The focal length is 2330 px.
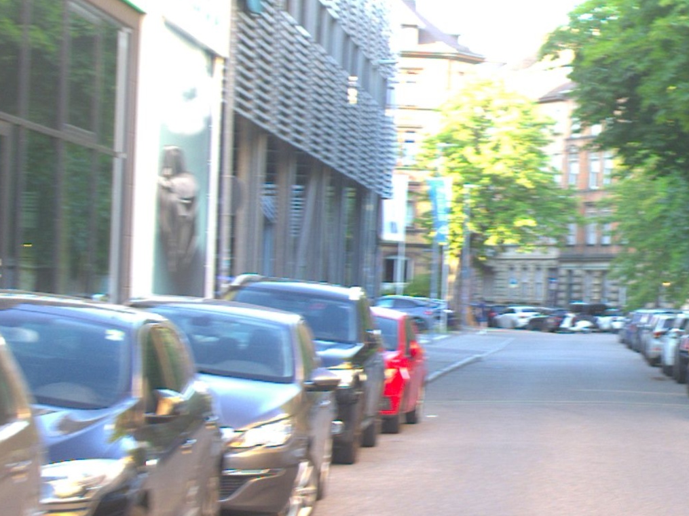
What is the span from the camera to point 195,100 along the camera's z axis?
1206 inches

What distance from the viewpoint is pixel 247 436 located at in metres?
14.9

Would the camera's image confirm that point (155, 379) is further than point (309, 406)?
No

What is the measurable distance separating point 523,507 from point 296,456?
3.50 m

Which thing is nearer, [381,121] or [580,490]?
[580,490]

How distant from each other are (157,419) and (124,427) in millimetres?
279

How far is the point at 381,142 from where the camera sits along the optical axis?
57434 mm

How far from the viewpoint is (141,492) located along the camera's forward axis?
1023cm

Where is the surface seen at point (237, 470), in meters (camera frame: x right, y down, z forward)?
(-0.60, 1.19, 13.11)

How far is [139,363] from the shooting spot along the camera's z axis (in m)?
11.4

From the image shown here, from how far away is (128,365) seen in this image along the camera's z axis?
11754 millimetres

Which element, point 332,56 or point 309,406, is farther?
point 332,56

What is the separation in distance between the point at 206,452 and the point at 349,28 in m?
38.3

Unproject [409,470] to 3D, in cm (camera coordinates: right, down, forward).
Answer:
(61, 197, 2165)

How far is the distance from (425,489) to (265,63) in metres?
20.3

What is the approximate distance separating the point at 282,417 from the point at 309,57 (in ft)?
96.4

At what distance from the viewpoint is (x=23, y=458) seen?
797 cm

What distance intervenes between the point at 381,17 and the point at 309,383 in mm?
41242

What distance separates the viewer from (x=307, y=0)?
46950 mm

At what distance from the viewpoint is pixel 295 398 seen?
15.5 m

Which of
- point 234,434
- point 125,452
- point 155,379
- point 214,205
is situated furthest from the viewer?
point 214,205

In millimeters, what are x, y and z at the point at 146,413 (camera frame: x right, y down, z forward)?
(-1028, 803, 12093)

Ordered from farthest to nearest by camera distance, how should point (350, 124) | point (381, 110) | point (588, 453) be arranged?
point (381, 110)
point (350, 124)
point (588, 453)
